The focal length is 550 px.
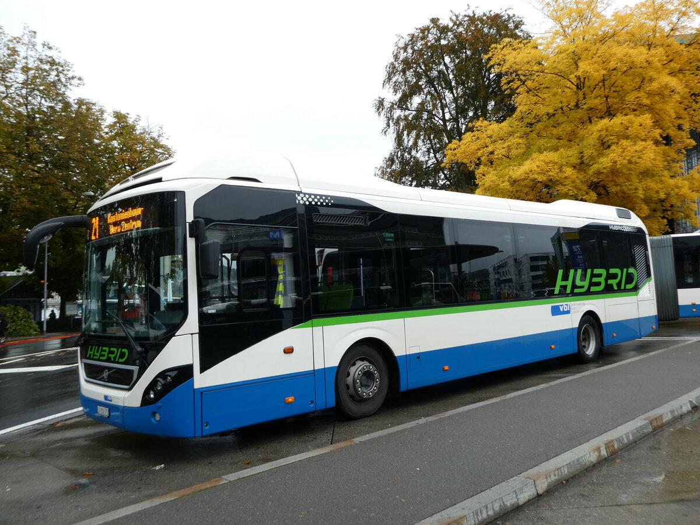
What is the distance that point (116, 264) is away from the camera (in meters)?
6.05

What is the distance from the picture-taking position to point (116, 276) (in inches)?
236

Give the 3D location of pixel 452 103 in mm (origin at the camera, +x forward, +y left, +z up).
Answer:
(28812, -5353, 8311)

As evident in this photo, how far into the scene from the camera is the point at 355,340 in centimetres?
691

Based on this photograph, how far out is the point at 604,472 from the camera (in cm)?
502

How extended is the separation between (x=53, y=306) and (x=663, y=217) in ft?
198

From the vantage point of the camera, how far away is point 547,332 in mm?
10023

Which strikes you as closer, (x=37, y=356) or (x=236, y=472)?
(x=236, y=472)

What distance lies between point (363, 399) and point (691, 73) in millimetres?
16632

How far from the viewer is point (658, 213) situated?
1766 cm

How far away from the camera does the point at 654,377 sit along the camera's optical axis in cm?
879

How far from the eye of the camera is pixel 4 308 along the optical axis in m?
27.4

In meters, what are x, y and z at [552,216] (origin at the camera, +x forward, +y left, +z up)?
(10.60, -3.90, 0.88)

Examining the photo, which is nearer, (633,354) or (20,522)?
(20,522)

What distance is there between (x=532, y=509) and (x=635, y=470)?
4.67ft

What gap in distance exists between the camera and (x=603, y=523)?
397 cm

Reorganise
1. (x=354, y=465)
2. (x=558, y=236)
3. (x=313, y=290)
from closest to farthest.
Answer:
(x=354, y=465), (x=313, y=290), (x=558, y=236)

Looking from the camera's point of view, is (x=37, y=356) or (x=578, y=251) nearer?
(x=578, y=251)

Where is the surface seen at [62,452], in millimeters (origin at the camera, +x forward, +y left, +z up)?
(6410, 3349, -2209)

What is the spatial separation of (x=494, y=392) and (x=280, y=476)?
4981mm

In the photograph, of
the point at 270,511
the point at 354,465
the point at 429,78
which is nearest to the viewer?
the point at 270,511

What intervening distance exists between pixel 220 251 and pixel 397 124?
82.8ft

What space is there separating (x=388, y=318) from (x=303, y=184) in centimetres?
211
